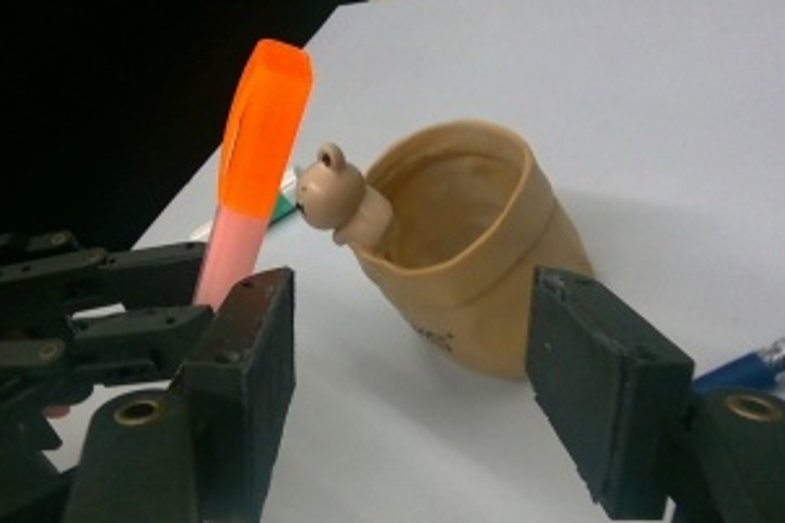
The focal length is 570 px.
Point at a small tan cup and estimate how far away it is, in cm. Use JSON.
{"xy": [508, 230], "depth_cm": 17.0}
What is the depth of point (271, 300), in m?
0.094
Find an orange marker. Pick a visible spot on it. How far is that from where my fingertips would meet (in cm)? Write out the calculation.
Where the fingertips would meet: pixel (407, 310), depth ≈ 11.2 cm
Orange marker: pixel (274, 87), depth ≈ 13.2 cm
Ahead = object depth − fingertip depth = 13.2 − 11.2 = 2.0 cm
Right of the fingertips ≈ -3.0 cm
Down from the fingertips ≈ -5.1 cm
Distance = √(ahead² + right² + down²) = √(2.0² + (-3.0)² + (-5.1)²) = 6.2 cm
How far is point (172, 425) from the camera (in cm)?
6.9
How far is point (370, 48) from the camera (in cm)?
48.1
